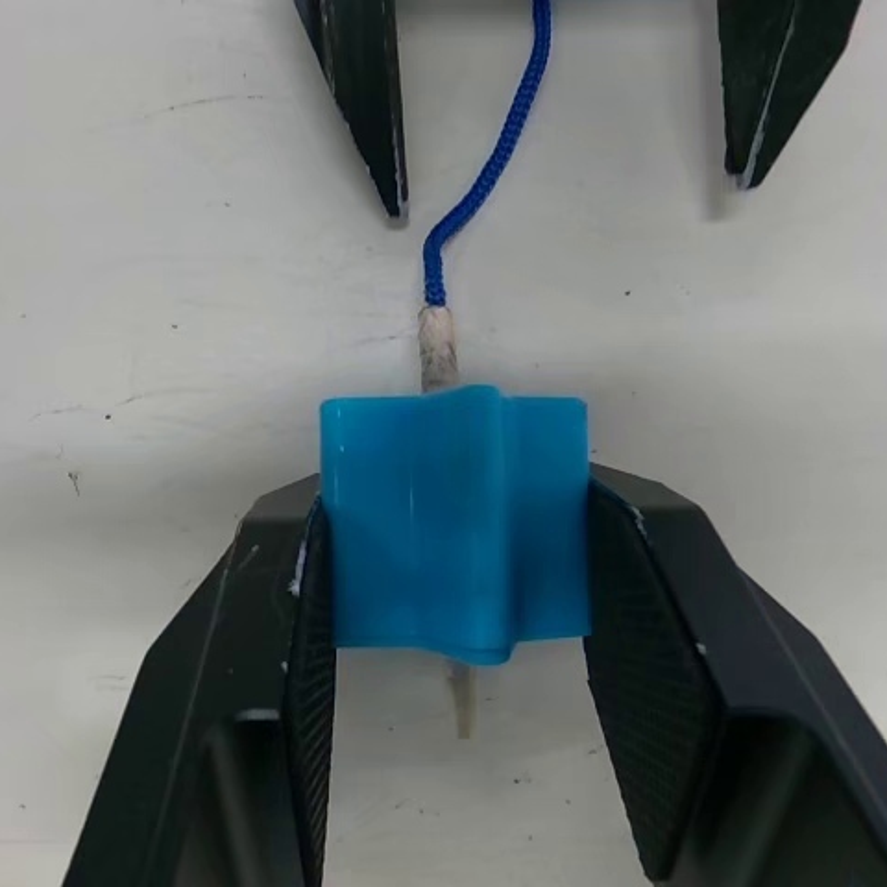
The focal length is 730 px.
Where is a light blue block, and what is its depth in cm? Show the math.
Location: (455, 520)
Opposite edges: (453, 387), (456, 660)
Apparent span = √((456 − 453)² + (660 − 387)²) = 273 px
Physical span ≈ 3.1 cm
Distance = focal length × physical span / apparent span = 730 × 3.1 / 273 = 8.3 cm
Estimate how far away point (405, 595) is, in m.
0.08
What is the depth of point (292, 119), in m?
0.11
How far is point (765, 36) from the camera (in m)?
0.10
